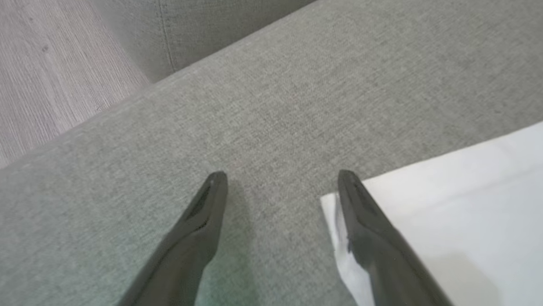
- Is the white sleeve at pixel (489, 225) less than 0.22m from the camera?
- Yep
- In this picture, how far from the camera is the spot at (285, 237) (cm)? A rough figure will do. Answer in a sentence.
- In camera coordinates, the spot at (285, 237) has a depth of 10cm.
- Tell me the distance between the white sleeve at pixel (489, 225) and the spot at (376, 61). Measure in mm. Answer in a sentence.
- The distance separating the white sleeve at pixel (489, 225) and the spot at (376, 61) is roughly 82mm.
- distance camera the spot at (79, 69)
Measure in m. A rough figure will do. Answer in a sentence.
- The spot at (79, 69) sits 0.49m from the camera.
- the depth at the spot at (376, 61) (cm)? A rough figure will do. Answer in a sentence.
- Seen from the camera, the spot at (376, 61) lies at a depth of 13cm.
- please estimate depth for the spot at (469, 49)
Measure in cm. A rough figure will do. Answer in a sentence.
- Seen from the camera, the spot at (469, 49) lies at a depth of 13cm.
